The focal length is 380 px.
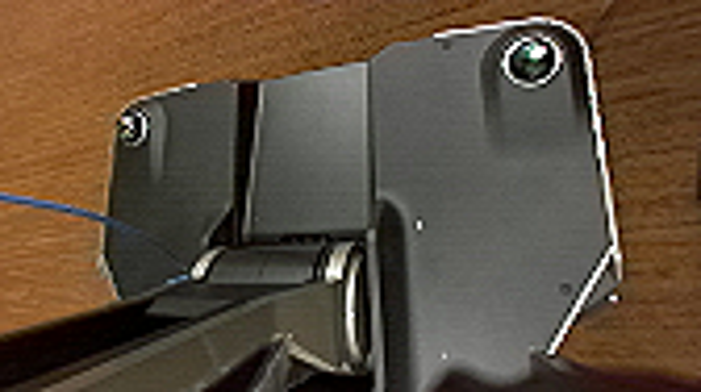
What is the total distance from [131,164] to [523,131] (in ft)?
1.74

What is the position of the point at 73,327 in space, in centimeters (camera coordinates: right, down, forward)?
(-17.3, 8.2, 23.5)

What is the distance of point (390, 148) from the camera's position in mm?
429

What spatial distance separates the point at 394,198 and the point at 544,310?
0.599ft

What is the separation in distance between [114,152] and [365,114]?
0.39 m

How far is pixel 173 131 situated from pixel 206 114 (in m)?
0.06

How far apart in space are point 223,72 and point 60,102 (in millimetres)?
647

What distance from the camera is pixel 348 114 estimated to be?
49.5 centimetres

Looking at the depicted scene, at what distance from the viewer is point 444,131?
0.41 m

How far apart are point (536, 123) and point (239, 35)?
63.7 cm

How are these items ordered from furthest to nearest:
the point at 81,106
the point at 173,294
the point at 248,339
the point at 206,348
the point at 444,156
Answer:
1. the point at 81,106
2. the point at 444,156
3. the point at 173,294
4. the point at 248,339
5. the point at 206,348

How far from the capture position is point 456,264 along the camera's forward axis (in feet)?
1.27

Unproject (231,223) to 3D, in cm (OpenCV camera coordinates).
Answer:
(-15.1, 3.5, 48.2)

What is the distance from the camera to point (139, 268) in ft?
1.72

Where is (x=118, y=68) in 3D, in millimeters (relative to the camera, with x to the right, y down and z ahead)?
(-572, -316, 933)

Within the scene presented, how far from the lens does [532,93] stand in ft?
1.28

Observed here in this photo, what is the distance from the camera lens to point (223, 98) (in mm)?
523

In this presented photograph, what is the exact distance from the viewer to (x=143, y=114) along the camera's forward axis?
1.802 feet

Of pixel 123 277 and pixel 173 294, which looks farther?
pixel 123 277

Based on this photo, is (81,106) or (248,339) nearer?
(248,339)

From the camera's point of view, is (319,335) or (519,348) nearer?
(319,335)

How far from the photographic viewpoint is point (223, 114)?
518 millimetres

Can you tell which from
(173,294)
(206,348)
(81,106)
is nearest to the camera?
(206,348)
